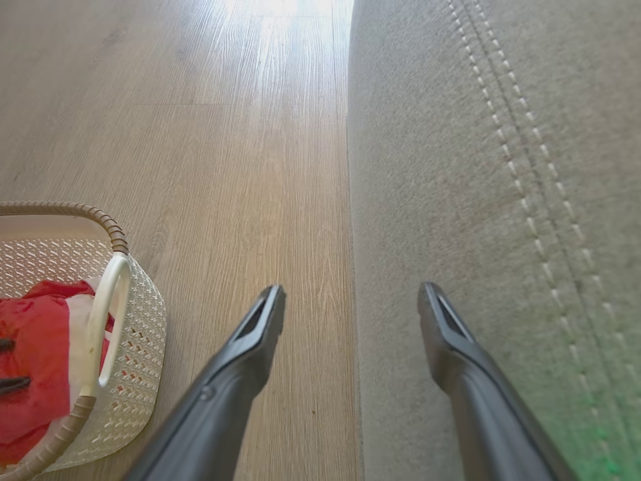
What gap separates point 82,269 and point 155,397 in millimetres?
150

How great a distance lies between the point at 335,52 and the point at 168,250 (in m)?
0.507

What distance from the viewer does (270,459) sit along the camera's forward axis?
13.43 inches

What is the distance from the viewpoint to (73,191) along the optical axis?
518mm

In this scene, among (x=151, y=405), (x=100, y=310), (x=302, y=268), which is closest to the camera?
(x=100, y=310)

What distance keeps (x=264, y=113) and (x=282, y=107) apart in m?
0.035

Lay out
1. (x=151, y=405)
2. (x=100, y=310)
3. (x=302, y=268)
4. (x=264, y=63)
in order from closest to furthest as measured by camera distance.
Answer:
(x=100, y=310) < (x=151, y=405) < (x=302, y=268) < (x=264, y=63)

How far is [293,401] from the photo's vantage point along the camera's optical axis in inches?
14.43

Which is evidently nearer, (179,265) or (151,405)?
(151,405)

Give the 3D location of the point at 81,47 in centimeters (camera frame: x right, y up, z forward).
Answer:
(-49.2, 40.0, 70.1)

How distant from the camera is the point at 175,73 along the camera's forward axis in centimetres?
64.7

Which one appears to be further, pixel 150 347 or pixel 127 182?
pixel 127 182

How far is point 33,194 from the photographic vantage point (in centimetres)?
51.8

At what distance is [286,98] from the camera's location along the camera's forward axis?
0.605 meters

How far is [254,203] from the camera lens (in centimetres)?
49.5

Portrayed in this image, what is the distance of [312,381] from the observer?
0.375 metres

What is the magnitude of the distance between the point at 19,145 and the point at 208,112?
1.022 feet

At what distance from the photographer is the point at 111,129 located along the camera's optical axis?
1.893 ft

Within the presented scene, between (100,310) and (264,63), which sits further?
(264,63)

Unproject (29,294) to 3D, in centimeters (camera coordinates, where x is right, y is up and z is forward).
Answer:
(-30.1, -5.7, 35.9)

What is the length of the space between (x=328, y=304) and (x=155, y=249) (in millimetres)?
247

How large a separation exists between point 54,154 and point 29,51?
34.3 cm

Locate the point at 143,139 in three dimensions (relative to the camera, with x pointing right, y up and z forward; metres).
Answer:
(-0.289, 0.165, 0.562)
